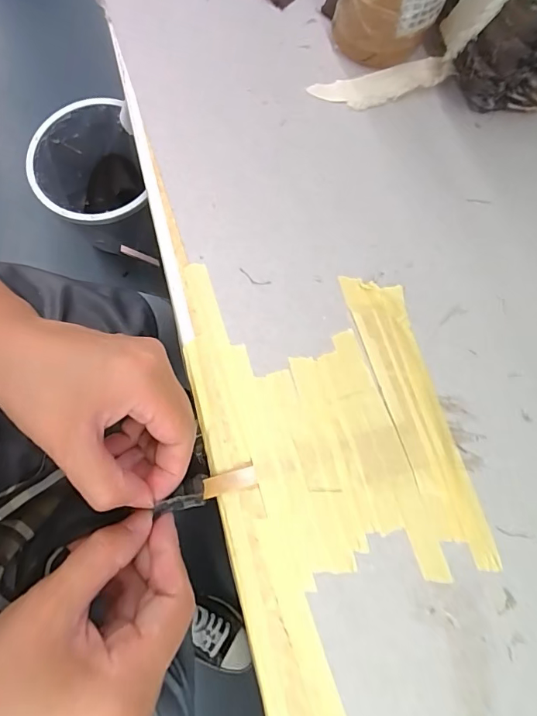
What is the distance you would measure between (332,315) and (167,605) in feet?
0.558

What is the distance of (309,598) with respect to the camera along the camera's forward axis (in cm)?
25.4

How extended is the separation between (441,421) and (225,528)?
135mm

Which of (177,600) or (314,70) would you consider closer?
(177,600)

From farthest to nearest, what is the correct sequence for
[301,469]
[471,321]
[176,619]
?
[471,321] → [301,469] → [176,619]

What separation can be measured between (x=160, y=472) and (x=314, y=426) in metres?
0.089

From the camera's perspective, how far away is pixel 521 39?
25.2 cm

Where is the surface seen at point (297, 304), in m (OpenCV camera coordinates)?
(0.015, -0.036, 0.274)

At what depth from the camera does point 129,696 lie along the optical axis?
0.620 feet

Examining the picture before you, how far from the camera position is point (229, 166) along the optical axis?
0.276 metres

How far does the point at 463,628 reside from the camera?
267 mm

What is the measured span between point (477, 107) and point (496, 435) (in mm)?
225

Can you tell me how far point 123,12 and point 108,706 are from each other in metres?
0.409

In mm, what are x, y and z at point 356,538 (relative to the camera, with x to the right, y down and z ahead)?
(42, 88, 262)

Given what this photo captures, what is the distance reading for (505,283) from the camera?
0.996ft

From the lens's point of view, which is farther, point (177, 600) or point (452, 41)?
point (452, 41)

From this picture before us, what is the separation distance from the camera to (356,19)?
0.277m

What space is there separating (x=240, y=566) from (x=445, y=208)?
25.3 cm

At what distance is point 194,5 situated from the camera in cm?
29.2

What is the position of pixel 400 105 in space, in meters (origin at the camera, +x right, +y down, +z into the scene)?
(0.094, -0.186, 0.306)

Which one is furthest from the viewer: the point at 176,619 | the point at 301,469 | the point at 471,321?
the point at 471,321

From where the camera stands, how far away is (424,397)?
10.97 inches

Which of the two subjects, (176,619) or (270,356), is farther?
(270,356)
